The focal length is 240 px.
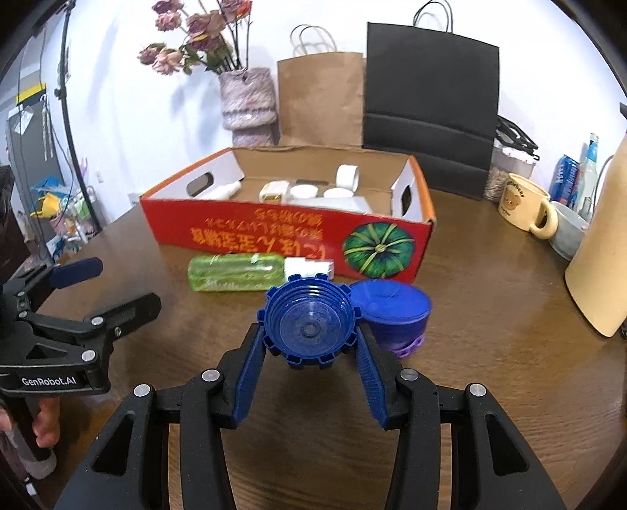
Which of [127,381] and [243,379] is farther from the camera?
[127,381]

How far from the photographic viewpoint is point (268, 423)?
0.125 metres

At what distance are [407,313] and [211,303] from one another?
0.162m

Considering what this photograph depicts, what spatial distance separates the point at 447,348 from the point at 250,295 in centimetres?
17.2

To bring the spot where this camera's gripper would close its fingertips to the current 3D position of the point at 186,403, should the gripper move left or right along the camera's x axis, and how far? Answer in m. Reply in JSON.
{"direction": "left", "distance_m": 0.038}

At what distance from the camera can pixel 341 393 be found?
0.459ft

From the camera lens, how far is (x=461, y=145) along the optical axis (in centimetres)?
33.3

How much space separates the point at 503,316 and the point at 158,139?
3.526ft

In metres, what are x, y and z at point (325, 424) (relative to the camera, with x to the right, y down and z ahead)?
(0.009, 0.097, 0.124)

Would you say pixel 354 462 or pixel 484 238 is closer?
pixel 354 462

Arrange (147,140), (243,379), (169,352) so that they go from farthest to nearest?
(147,140) → (169,352) → (243,379)

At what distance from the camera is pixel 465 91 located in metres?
0.268

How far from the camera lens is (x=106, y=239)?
0.313 meters

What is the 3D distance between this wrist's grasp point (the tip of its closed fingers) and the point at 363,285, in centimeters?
7.1

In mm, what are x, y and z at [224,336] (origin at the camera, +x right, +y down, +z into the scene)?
(-68, 55, 176)

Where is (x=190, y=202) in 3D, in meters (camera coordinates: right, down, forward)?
(-0.119, -0.064, 0.214)

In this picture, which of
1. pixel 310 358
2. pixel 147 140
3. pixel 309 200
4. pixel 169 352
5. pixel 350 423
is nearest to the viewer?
pixel 310 358

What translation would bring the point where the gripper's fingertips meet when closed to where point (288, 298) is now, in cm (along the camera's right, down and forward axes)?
(-1.3, -1.9, 0.0)

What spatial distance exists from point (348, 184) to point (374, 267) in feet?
0.598

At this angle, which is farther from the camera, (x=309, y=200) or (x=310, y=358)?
(x=309, y=200)

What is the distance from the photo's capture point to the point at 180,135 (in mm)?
659

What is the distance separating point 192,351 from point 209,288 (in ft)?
0.198

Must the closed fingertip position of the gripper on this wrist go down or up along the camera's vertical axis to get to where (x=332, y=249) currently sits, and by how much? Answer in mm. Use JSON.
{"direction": "up", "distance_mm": 51}

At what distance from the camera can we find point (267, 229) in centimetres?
21.1

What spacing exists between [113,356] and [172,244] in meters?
0.167

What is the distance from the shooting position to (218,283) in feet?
0.652

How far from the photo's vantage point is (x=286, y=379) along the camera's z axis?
0.149m
